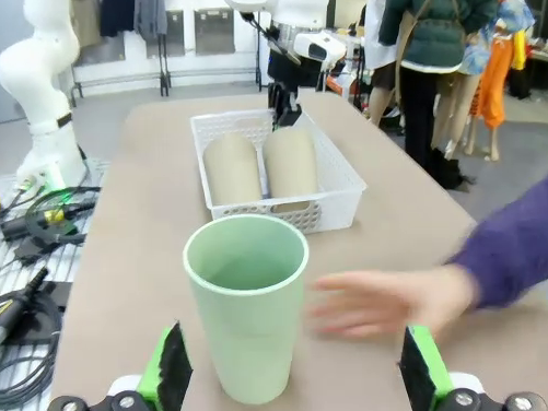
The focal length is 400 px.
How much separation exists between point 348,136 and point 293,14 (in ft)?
1.104

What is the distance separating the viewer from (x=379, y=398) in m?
0.333

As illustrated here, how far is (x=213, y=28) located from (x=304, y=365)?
155.16 inches

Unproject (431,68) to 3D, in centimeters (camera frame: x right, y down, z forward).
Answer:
(76.0, -67.5, 175.1)

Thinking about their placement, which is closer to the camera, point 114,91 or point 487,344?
point 487,344

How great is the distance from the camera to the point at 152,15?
3.413m

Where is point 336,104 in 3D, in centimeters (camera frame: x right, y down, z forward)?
(16.3, -26.8, 101.8)

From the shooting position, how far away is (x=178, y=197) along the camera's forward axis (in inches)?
24.78

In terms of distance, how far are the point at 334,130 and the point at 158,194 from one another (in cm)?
41.9

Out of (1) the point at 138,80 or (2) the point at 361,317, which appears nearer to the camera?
(2) the point at 361,317

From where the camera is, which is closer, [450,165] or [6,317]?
[6,317]

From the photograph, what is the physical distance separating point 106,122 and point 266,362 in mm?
3311

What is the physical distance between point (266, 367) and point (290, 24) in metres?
0.497

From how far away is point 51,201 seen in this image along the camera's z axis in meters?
0.827

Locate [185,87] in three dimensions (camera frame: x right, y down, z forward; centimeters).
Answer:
(-92.6, -122.0, 393.8)

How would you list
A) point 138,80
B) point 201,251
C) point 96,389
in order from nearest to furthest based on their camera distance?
1. point 201,251
2. point 96,389
3. point 138,80

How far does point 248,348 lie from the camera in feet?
0.894

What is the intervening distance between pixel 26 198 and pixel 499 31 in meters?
2.367

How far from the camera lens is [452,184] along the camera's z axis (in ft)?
7.513

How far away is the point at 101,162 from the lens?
1030mm

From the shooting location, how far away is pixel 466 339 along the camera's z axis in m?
0.386

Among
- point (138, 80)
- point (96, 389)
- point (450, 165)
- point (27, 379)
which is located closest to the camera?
point (96, 389)

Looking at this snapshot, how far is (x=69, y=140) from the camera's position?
0.870m
